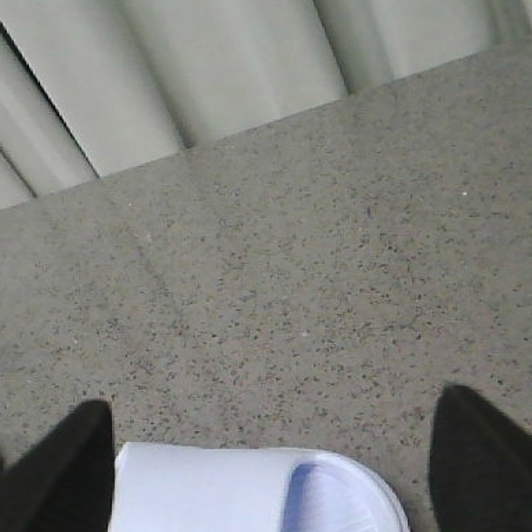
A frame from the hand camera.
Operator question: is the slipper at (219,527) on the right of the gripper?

no

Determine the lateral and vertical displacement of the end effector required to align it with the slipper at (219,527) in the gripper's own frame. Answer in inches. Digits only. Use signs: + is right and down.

(-0.8, 5.0)

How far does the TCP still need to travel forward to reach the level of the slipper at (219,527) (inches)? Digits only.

4.8

